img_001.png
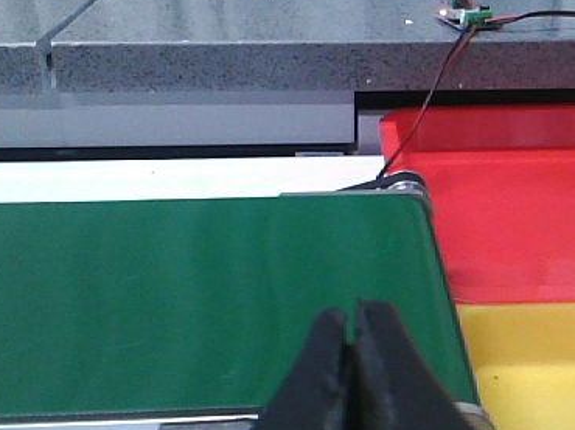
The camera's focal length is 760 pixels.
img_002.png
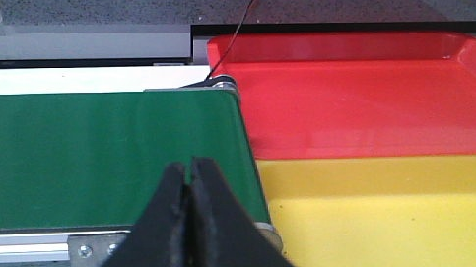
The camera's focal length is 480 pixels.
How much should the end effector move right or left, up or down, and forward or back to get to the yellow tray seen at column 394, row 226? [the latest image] The move is 14.5cm right, 15.4cm down and 18.1cm forward.
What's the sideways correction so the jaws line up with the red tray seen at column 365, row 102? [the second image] Looks like 18.4cm right.
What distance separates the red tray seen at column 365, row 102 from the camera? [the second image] 50.1cm from the camera.
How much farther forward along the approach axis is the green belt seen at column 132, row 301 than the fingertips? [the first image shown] About 17.3cm, forward only.
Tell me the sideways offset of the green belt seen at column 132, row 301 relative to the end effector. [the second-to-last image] 8.9cm left, roughly.
